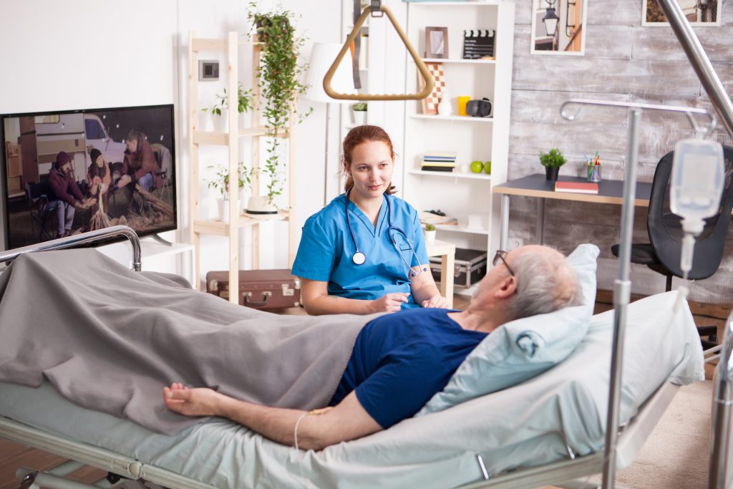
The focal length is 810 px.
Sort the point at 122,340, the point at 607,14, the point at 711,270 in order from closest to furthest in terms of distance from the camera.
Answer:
the point at 122,340, the point at 711,270, the point at 607,14

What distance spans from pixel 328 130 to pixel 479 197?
3.52 ft

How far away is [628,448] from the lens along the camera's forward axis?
1388 mm

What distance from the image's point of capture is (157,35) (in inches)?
154

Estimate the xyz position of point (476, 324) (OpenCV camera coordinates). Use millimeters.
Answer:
(245, 179, 1799)

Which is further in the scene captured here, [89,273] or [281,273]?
[281,273]

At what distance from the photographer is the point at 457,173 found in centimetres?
504

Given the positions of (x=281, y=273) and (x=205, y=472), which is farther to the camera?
(x=281, y=273)

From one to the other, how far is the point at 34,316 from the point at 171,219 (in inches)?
75.9

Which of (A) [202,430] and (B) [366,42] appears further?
(B) [366,42]

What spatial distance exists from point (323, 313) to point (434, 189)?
3.00 m

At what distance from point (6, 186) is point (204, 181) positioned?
1.36 metres

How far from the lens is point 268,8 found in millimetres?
4605

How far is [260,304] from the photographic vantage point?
4305mm

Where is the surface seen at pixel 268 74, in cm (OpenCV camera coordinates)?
(-52, -90, 427)

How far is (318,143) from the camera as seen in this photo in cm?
523

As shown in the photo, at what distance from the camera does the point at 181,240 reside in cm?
423

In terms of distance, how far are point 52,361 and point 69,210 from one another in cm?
151

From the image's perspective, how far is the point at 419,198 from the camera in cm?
541

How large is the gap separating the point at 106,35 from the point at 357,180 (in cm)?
175

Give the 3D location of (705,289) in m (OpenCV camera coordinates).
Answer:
(2.04, 0.27, 4.84)

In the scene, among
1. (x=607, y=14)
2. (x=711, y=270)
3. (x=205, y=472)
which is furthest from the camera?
(x=607, y=14)

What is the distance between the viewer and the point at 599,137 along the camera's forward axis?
191 inches
